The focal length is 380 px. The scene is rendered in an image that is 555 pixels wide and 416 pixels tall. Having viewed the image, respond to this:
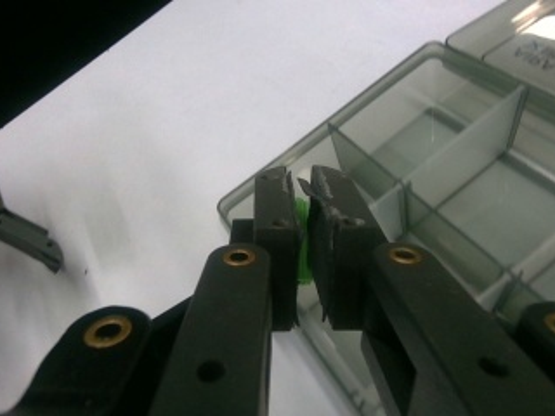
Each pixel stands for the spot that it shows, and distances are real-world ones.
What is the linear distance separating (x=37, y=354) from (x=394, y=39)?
0.959ft

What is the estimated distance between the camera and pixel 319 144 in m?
0.18

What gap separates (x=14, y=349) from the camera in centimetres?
22.2

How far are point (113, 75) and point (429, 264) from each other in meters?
0.35

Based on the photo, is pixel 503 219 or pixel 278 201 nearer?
pixel 278 201

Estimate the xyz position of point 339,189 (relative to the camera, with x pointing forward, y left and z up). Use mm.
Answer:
(97, -16, 5)

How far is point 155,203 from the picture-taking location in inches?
9.60

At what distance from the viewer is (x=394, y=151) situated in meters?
0.20

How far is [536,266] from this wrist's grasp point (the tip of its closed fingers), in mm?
99

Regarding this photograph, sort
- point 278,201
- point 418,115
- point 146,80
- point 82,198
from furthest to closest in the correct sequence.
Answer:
point 146,80, point 82,198, point 418,115, point 278,201

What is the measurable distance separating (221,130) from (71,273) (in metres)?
0.13

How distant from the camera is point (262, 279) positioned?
0.07 m

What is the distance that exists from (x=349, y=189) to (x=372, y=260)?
2.7cm

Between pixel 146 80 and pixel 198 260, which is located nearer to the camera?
pixel 198 260

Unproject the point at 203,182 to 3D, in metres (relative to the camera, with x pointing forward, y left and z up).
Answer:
(0.238, 0.047, 0.016)

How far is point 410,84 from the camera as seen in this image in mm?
187

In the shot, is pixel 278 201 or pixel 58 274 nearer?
pixel 278 201

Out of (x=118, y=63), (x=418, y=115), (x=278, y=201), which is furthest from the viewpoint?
(x=118, y=63)

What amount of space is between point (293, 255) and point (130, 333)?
1.48 inches

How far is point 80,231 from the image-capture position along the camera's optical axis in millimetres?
254

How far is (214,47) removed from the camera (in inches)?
12.18

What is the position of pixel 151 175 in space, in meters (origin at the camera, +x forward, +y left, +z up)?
(0.258, 0.087, 0.022)

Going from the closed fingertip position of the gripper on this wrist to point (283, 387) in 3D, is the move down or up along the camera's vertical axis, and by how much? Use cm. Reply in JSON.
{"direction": "down", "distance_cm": 7.1}

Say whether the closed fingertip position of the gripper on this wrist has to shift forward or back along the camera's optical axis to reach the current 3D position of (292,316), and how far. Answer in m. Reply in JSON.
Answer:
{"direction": "back", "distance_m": 0.027}

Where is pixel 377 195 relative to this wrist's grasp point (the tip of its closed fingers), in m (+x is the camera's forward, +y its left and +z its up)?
(0.069, -0.040, 0.013)

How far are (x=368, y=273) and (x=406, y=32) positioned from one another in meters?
0.22

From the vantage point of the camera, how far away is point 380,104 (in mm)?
184
